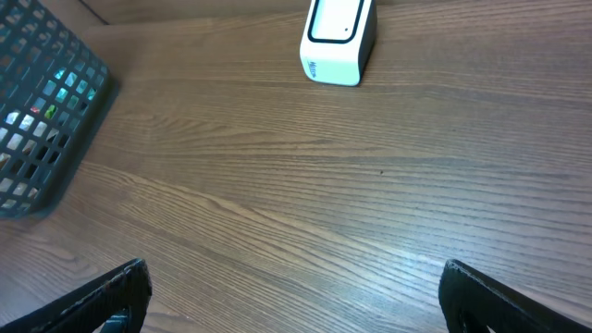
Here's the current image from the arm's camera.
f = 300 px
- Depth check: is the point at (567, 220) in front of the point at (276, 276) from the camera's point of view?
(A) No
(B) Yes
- (B)
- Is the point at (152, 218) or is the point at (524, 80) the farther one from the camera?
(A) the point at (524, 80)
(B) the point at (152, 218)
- (B)
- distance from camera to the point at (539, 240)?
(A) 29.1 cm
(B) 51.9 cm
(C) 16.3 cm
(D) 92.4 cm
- (A)
